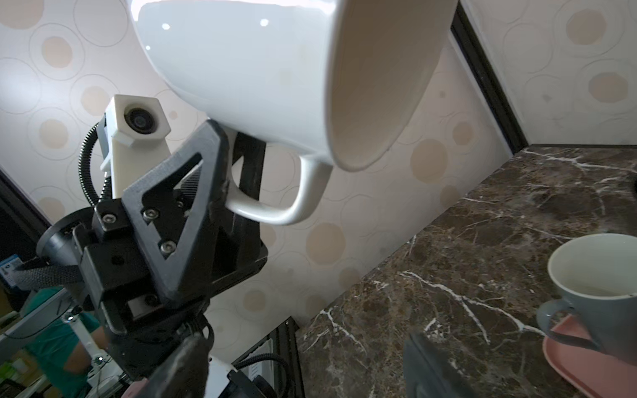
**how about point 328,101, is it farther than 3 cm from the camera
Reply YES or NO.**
YES

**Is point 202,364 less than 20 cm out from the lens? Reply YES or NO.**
YES

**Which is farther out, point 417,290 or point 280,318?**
point 280,318

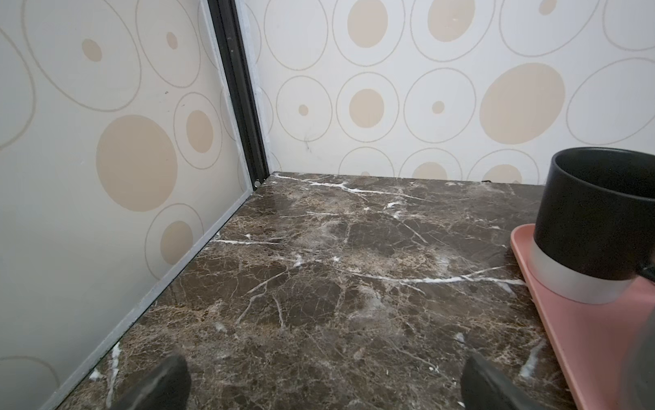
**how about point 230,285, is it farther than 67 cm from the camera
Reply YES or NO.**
NO

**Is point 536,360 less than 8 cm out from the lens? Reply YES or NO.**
NO

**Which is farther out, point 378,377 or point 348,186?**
point 348,186

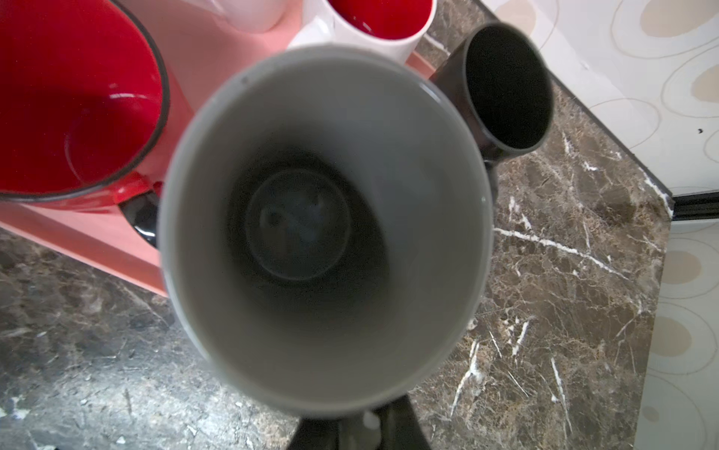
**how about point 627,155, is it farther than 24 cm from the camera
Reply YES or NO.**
YES

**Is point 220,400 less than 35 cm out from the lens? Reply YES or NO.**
YES

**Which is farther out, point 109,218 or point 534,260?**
point 534,260

